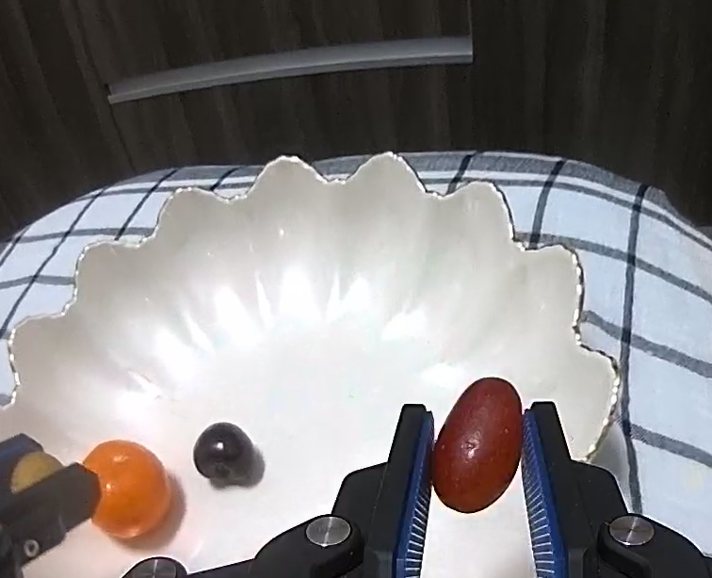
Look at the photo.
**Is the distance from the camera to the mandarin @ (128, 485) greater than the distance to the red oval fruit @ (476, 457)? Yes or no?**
yes

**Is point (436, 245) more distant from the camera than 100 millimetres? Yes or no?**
yes

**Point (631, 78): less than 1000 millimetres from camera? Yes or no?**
yes

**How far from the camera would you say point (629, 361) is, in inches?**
approx. 10.1 inches

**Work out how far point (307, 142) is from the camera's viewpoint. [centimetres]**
approx. 86.3 centimetres

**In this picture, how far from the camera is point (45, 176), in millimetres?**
approx. 1003 millimetres

